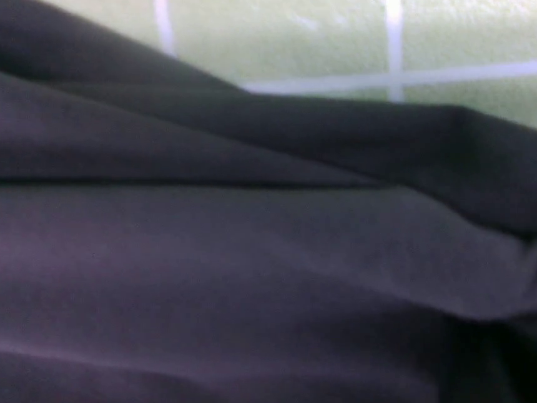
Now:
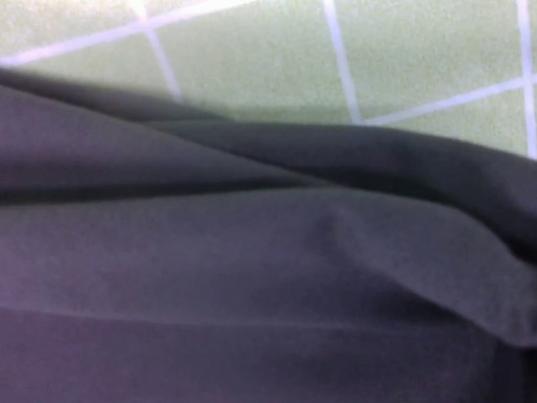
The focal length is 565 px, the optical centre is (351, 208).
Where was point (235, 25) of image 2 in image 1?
out of view
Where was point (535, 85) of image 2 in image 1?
out of view
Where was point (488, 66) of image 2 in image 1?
out of view
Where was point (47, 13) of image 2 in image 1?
out of view
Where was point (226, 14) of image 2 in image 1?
out of view
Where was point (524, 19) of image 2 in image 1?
out of view
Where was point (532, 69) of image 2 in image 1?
out of view
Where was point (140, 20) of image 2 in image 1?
out of view
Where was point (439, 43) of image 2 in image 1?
out of view
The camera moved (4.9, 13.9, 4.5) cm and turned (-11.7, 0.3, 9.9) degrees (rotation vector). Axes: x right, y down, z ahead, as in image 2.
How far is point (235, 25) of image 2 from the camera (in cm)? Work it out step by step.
Match in image 1: out of view, so can't triangulate
Estimated depth ~ 14.5 cm
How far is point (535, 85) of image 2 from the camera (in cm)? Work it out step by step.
Match in image 1: out of view, so can't triangulate
Estimated depth ~ 15.3 cm
